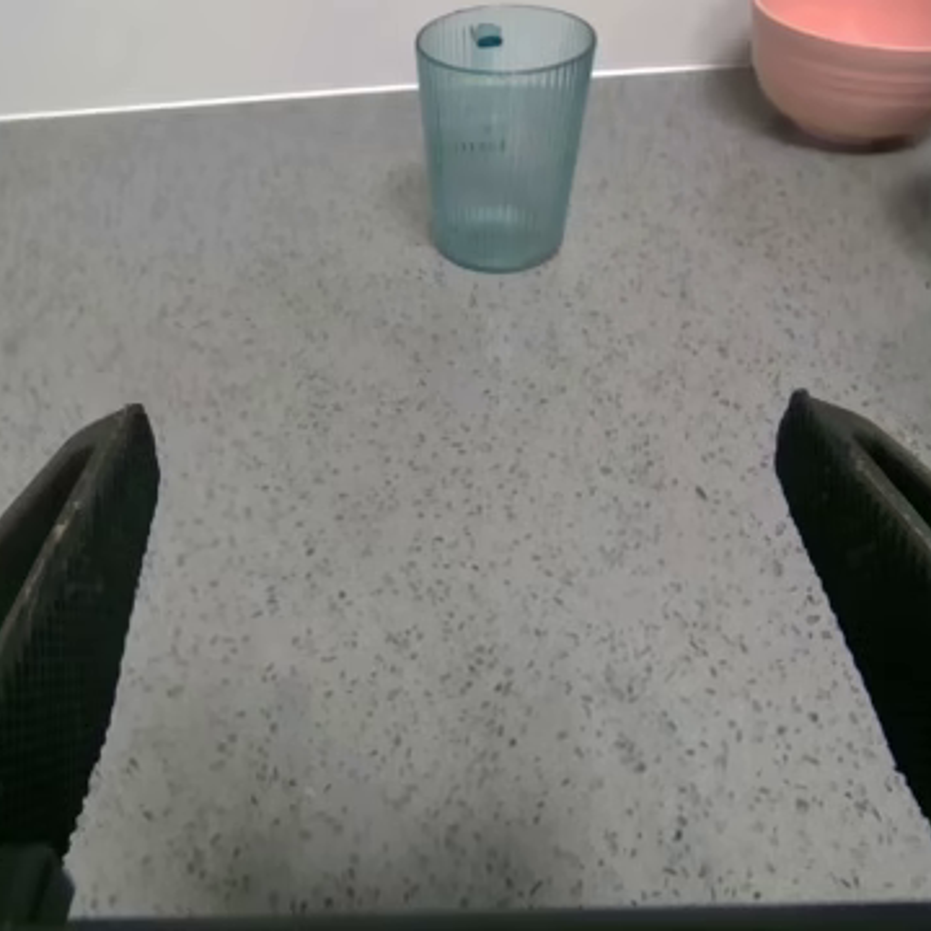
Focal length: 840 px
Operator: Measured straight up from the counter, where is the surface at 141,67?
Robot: 1.1 inches.
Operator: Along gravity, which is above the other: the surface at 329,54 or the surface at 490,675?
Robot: The surface at 329,54.
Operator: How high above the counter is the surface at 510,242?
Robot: 0.8 inches.
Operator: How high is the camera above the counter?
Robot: 10.0 inches.
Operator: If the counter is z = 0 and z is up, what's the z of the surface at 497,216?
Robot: 1.4 inches.
